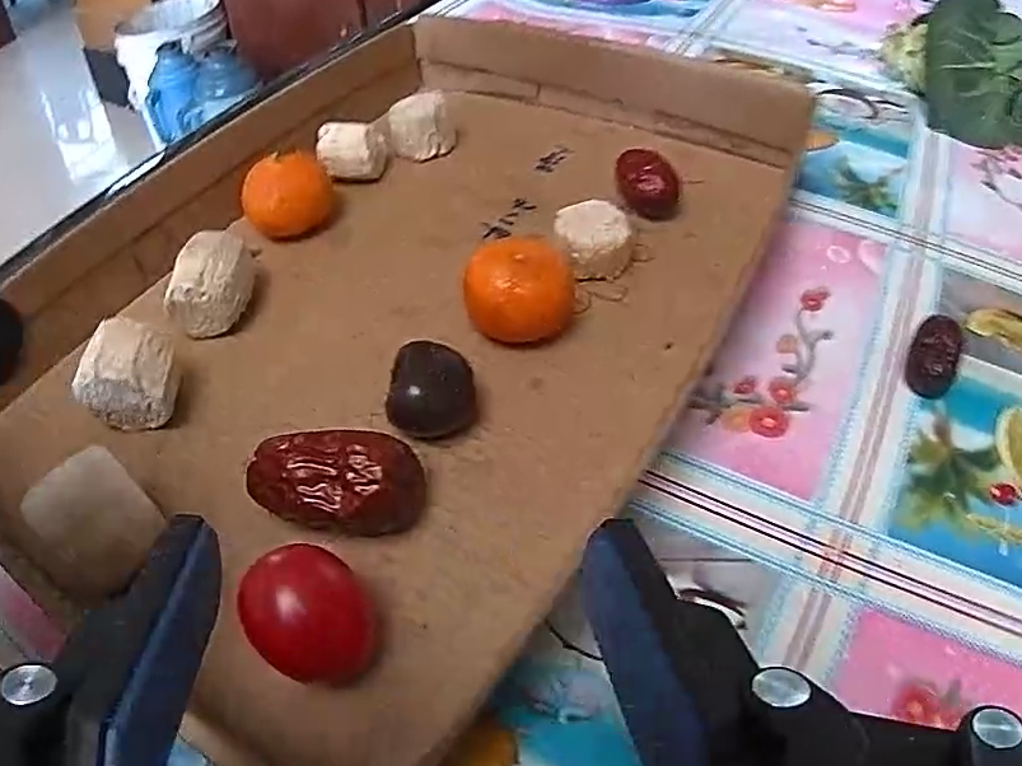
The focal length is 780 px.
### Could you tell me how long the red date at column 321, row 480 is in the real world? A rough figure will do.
5 cm

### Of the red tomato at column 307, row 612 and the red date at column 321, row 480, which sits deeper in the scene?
the red date

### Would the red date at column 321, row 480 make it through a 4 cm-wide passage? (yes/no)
yes

